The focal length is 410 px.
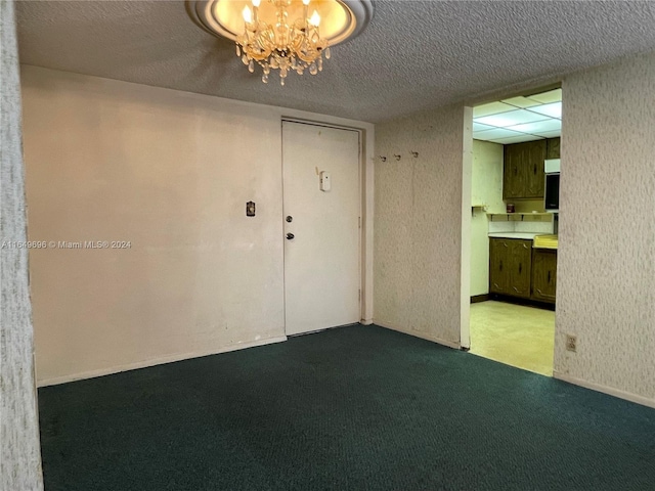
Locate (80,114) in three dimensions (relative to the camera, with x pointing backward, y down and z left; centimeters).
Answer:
(-293, -94, 177)

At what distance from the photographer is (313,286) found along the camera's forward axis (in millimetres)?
4191

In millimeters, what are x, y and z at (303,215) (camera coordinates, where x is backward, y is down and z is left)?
(-4090, -302, 241)

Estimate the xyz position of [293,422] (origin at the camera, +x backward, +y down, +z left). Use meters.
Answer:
(-2.34, 1.02, 0.20)

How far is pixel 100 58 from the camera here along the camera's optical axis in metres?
2.62

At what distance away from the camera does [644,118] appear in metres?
2.51

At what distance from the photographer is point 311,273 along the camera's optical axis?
4.17 metres

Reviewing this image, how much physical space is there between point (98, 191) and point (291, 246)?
5.62 feet

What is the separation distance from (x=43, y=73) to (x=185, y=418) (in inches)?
98.0

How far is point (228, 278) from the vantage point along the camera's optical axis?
3.61 meters

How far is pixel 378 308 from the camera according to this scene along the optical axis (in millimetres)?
4535

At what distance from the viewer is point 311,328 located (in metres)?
4.21

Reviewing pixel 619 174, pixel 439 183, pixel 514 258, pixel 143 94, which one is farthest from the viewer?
pixel 514 258

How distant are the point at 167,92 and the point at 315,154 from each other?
149 centimetres

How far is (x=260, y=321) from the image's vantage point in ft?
12.5

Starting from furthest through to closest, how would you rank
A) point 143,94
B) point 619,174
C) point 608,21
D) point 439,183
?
point 439,183
point 143,94
point 619,174
point 608,21

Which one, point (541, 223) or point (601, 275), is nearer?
point (601, 275)

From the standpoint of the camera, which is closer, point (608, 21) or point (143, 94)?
point (608, 21)

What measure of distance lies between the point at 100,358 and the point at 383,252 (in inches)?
110

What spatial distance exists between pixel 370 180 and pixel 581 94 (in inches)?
84.7

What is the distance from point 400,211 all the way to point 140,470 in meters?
3.16

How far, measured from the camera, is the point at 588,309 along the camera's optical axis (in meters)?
2.79

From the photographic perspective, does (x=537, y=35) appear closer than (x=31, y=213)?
Yes
